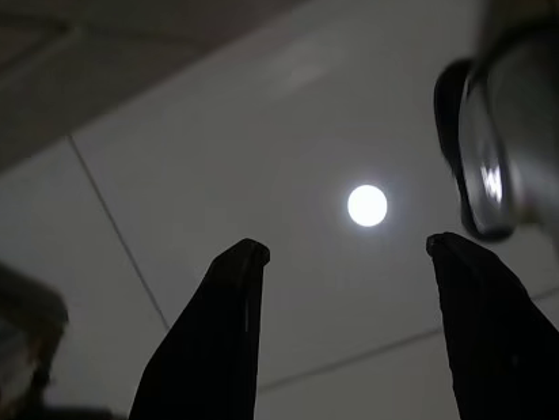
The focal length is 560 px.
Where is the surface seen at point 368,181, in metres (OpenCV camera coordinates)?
(0.100, -0.032, 0.616)

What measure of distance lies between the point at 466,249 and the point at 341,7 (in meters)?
0.514

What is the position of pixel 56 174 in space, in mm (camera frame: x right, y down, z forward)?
(-285, -46, 716)

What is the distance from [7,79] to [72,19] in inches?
3.12

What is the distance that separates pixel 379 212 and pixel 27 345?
456 millimetres

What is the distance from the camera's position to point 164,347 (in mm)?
77

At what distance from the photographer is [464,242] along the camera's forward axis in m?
0.098

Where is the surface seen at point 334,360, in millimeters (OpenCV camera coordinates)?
(68, 183, 683)

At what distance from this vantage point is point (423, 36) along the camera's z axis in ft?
1.790

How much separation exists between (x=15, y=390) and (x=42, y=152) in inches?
11.59

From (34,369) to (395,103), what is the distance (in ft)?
1.815

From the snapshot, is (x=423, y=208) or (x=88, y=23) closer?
(x=88, y=23)

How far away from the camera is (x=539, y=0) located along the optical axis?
51.6 centimetres

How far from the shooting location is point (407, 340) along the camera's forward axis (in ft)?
2.143

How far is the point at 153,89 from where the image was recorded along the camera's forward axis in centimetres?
64.1

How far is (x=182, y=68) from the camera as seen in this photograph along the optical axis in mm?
618

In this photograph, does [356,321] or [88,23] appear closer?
[88,23]

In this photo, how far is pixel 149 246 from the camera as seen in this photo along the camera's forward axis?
2.311 feet

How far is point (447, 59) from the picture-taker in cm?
54.9

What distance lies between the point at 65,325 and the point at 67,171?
21.3cm
